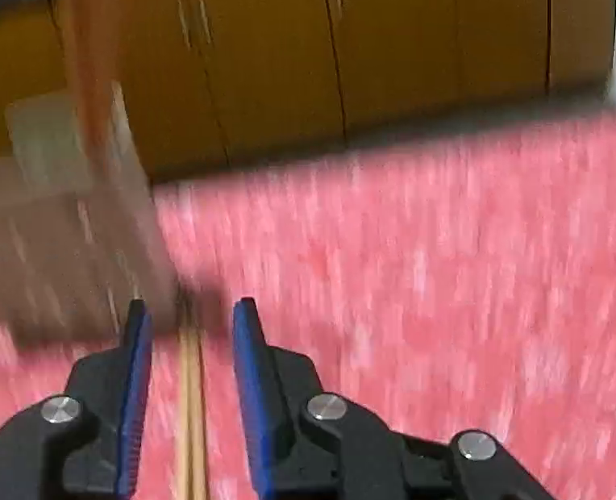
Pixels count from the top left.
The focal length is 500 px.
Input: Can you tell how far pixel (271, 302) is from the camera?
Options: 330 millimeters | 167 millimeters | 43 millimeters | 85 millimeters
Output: 330 millimeters
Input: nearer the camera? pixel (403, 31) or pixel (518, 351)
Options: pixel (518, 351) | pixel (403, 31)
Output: pixel (518, 351)
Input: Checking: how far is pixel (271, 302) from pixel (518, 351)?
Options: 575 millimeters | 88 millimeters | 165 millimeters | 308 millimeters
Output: 165 millimeters
